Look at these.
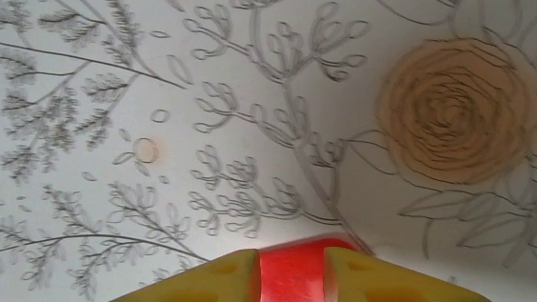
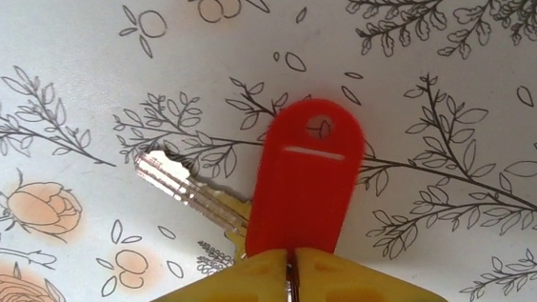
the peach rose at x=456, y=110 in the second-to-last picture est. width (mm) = 38
